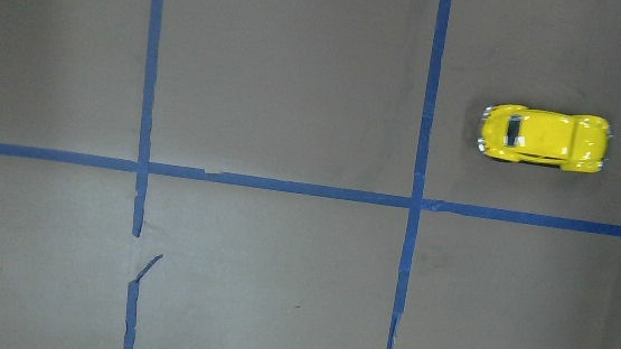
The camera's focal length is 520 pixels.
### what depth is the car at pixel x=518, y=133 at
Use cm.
44.4

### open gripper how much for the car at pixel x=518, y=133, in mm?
44

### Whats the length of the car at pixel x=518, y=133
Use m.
0.109

